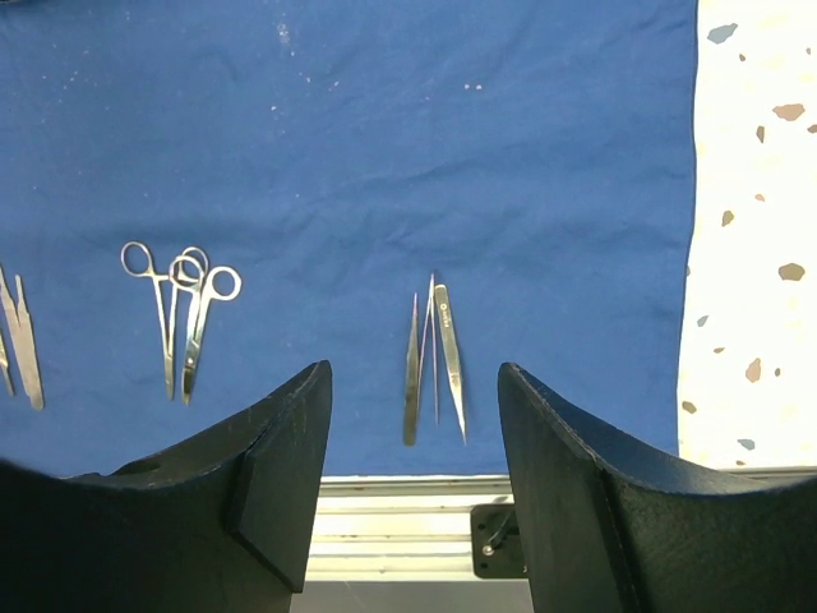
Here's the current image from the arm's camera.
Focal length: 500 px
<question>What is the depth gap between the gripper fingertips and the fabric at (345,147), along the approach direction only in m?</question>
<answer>About 0.251 m</answer>
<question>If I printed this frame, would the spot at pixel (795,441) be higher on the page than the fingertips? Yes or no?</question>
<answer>No</answer>
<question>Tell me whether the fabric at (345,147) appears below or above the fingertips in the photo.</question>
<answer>Above</answer>
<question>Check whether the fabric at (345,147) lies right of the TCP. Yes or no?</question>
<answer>No</answer>
